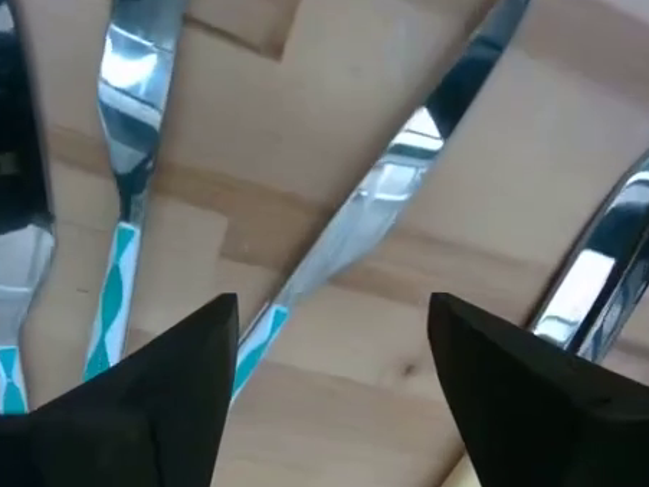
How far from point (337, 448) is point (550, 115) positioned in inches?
5.35

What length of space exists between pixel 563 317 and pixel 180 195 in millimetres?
134

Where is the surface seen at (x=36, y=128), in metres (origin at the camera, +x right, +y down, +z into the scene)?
(-0.077, -0.031, 0.122)

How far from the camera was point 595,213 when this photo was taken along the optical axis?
0.508ft

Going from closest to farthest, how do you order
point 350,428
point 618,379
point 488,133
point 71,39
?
1. point 618,379
2. point 71,39
3. point 488,133
4. point 350,428

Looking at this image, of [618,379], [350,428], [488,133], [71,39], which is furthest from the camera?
[350,428]

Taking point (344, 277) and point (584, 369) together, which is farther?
point (344, 277)

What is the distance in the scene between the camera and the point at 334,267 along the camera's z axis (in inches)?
5.91

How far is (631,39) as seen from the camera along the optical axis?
136 millimetres

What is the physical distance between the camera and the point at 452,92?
0.439ft

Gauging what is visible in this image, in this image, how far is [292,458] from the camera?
178mm

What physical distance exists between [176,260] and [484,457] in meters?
0.099

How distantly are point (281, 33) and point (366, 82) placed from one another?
2.6 centimetres

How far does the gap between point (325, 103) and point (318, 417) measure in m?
0.110

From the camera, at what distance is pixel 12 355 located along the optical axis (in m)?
0.144

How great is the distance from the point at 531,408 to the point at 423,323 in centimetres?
9.1

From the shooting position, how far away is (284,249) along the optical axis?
0.146 meters

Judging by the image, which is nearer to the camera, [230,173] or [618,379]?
[618,379]

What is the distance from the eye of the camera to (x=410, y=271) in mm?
154

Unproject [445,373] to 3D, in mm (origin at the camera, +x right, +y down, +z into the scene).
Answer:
(25, 27, 99)

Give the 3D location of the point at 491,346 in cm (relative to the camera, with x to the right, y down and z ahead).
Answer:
(2.8, 1.7, 8.1)

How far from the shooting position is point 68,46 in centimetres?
11.7
